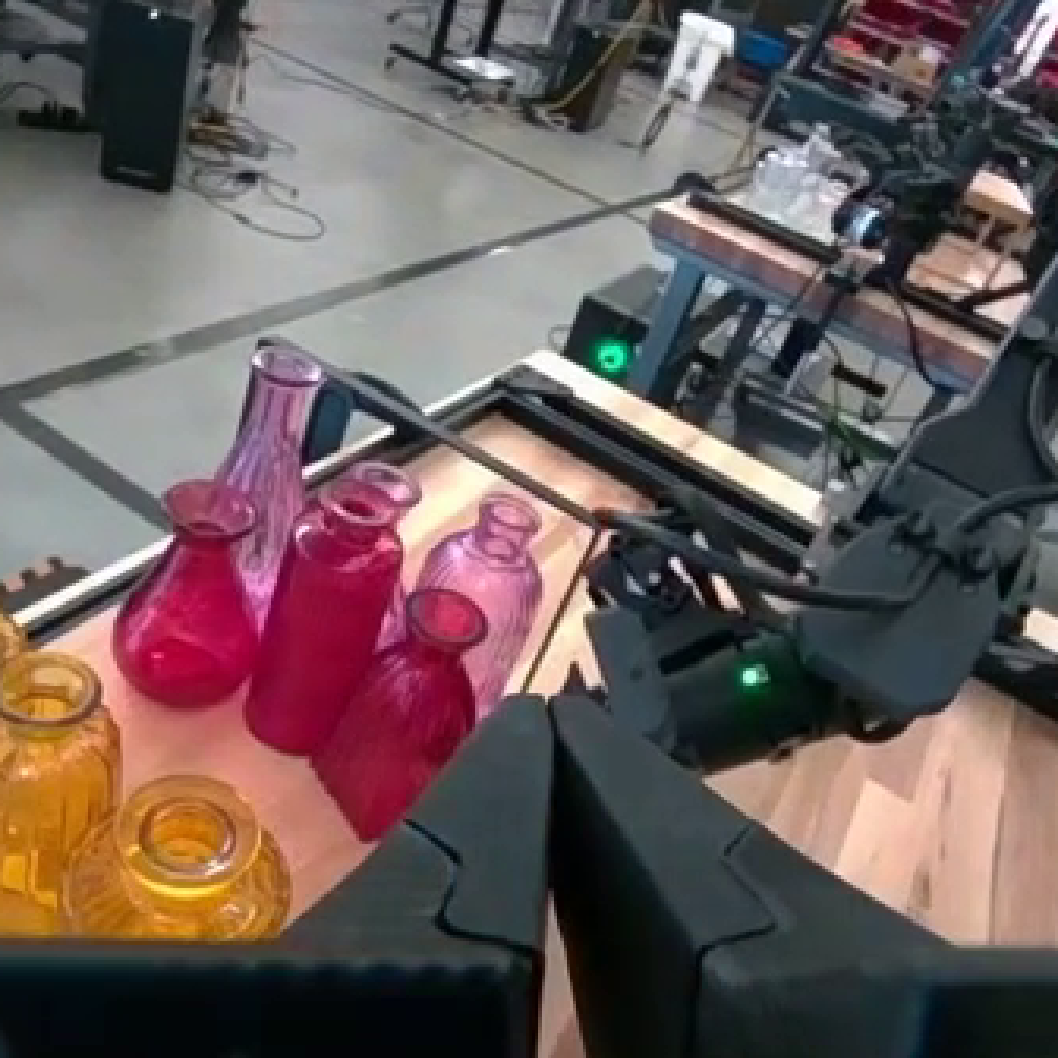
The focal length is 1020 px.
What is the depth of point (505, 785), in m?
0.081
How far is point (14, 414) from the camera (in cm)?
219.5
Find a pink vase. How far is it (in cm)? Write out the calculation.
Pixel: (410, 713)
Edges: (348, 819), (475, 605)
Size in the image = √((475 - 348)² + (819 - 605)²) = 249 px
Real size ≈ 11.4 cm
Distance = focal length · real size / size in the image = 1020 · 11.4 / 249 = 46.7 cm
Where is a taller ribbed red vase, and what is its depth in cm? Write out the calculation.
Pixel: (341, 565)
Edges: (275, 600), (377, 634)
Size in the image = √((377 - 275)² + (634 - 600)²) = 108 px
Real size ≈ 4.7 cm
Distance = focal length · real size / size in the image = 1020 · 4.7 / 108 = 44.4 cm
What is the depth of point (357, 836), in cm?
46.0
